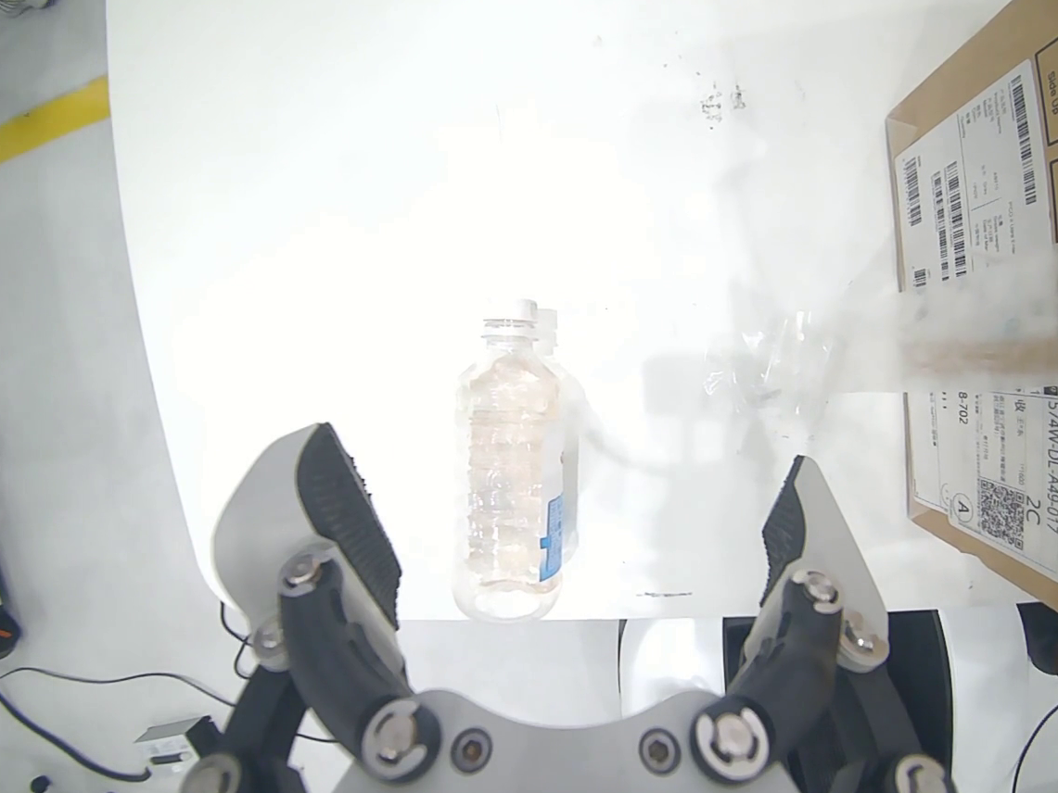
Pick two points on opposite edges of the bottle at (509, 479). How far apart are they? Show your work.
Physical span ≈ 17.3 cm
Edges: (507, 620), (513, 303)
Span in the image = √((513 − 507)² + (620 − 303)²) = 317 px
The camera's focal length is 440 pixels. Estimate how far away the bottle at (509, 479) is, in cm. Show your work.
Distance = focal length × physical span ÷ span in the image = 440 × 17.3 ÷ 317 = 24.0 cm
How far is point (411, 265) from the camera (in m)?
0.278
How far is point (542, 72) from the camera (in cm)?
24.8
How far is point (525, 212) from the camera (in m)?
0.264
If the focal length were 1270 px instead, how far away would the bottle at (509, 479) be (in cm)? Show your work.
Distance = focal length × physical span ÷ span in the image = 1270 × 17.3 ÷ 317 = 69.3 cm
